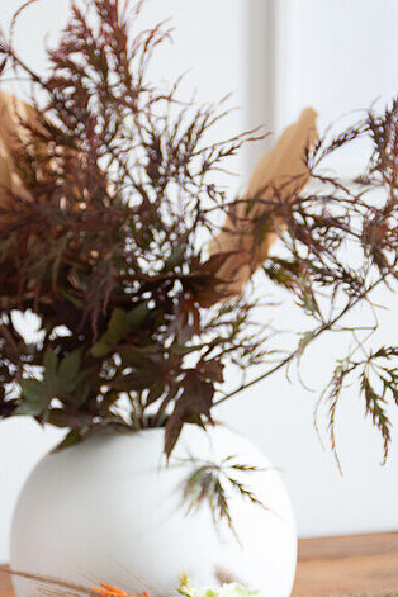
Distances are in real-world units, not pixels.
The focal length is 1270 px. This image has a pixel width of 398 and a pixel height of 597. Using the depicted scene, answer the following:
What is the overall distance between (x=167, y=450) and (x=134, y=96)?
10.0 inches

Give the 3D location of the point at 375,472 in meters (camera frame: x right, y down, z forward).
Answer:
(0.27, 0.26, 1.91)

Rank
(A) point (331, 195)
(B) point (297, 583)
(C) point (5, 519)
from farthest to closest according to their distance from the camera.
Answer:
1. (C) point (5, 519)
2. (B) point (297, 583)
3. (A) point (331, 195)

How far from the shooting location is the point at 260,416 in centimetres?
184

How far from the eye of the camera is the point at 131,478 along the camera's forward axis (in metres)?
0.95

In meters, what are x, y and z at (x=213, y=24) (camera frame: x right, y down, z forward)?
(0.02, -0.37, 1.77)

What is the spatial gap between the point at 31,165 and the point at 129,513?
271 millimetres

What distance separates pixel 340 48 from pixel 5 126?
0.91m

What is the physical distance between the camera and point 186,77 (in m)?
1.74

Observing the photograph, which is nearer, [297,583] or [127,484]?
[127,484]

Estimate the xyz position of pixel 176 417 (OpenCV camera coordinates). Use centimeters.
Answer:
(-2, 9, 91)

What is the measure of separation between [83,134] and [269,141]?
92 cm

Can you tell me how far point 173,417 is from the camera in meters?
0.91

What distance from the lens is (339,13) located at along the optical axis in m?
1.80

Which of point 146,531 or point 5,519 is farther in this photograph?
point 5,519

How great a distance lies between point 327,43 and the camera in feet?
5.90

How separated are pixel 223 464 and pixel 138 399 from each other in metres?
0.08

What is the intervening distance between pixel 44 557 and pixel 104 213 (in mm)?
272

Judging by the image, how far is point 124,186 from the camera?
964mm

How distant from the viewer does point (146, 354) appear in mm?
924

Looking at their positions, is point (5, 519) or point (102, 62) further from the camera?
point (5, 519)

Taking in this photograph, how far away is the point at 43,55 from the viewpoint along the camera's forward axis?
5.52ft

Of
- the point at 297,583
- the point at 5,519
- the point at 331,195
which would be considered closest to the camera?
the point at 331,195
